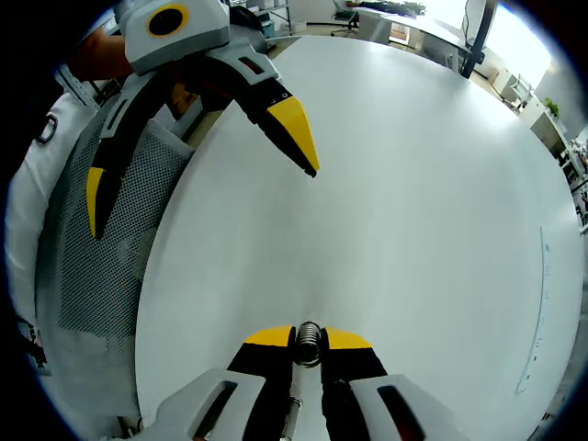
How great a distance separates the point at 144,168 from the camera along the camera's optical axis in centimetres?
17.1

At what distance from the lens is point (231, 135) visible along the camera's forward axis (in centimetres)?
21.5

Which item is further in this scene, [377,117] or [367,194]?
[377,117]

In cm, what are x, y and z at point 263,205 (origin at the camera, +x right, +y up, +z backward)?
(-3.8, 2.9, -18.3)

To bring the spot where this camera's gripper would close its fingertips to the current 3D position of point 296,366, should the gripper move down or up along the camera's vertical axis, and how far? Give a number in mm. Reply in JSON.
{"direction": "down", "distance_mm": 51}

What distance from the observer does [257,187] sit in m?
0.189

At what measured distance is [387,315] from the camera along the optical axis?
14.7 cm

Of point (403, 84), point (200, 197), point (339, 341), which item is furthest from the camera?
point (403, 84)

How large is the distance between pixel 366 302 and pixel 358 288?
0.57 inches

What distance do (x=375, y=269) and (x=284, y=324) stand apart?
0.298 ft

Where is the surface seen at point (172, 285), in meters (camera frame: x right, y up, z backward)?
(-0.138, -0.053, -0.168)

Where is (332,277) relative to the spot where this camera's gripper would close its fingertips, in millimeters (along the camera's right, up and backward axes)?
(21, 27, -35)

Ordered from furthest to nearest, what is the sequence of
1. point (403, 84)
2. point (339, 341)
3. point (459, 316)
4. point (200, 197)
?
point (403, 84)
point (200, 197)
point (459, 316)
point (339, 341)

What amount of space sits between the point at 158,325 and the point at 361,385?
8.46 inches

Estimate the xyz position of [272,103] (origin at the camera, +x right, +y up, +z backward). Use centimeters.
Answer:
(-2.0, 8.5, -10.4)

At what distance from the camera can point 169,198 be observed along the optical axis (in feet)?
0.695

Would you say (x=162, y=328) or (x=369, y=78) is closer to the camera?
(x=162, y=328)

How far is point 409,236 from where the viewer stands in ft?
0.538

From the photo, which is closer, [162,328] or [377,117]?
[162,328]

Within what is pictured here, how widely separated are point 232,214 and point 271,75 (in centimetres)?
13.1

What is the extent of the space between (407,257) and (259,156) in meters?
0.184

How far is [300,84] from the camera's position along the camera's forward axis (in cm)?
23.8

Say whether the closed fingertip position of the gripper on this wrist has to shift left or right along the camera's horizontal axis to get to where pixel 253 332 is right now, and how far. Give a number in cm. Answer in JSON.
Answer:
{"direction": "left", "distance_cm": 4.7}

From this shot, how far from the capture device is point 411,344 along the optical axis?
0.137 m

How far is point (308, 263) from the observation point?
16.5 cm

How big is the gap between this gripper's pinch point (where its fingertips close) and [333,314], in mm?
34

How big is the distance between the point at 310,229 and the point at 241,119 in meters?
0.183
